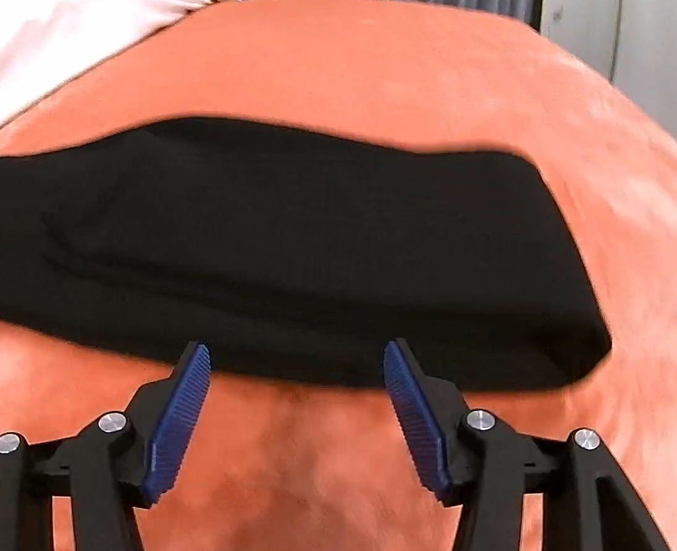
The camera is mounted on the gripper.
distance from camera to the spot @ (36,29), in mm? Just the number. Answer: 451
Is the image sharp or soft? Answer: Somewhat soft and blurry
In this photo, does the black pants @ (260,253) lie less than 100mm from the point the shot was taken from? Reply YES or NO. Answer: NO
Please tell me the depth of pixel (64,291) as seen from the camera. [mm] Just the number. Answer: 188
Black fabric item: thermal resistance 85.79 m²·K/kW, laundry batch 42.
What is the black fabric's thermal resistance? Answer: 85.79 m²·K/kW
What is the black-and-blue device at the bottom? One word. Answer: Gripper
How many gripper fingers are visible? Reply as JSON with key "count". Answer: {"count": 2}
